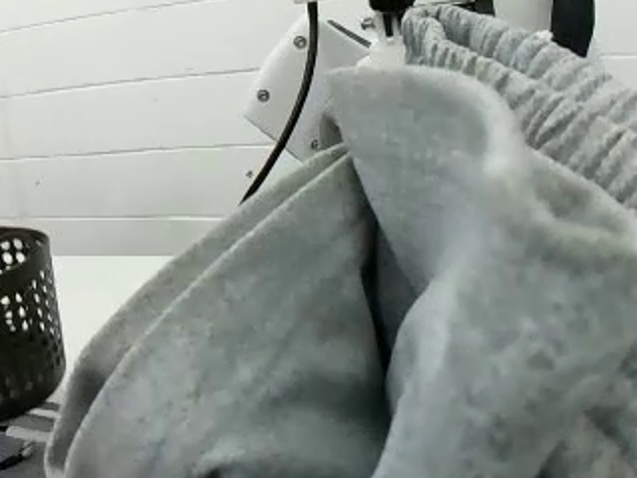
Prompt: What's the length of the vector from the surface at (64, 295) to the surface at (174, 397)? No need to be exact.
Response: 131 centimeters

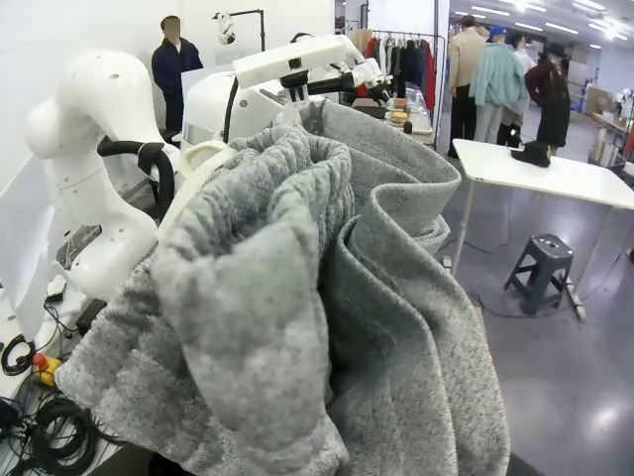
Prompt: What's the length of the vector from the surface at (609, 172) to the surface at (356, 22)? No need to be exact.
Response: 515 centimeters

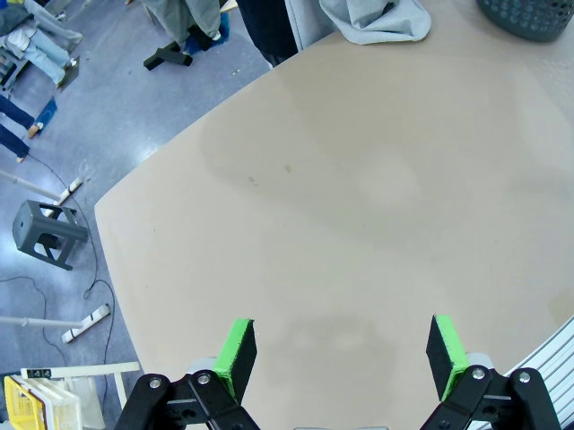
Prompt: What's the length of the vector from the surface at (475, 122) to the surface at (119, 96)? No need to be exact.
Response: 231 centimeters

